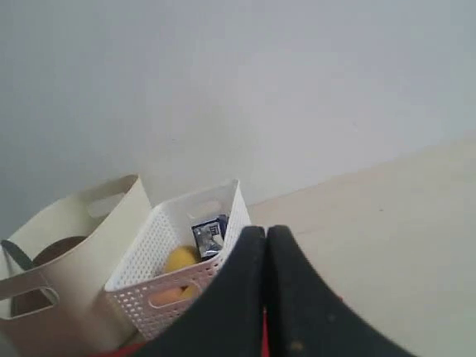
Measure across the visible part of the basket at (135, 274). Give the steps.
True size ≈ 23.1 cm
Edges: (130, 318), (225, 184)
Size in the image = √((225 - 130)² + (318 - 184)²) = 164 px
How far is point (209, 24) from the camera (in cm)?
61.7
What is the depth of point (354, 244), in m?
0.515
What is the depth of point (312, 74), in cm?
64.2
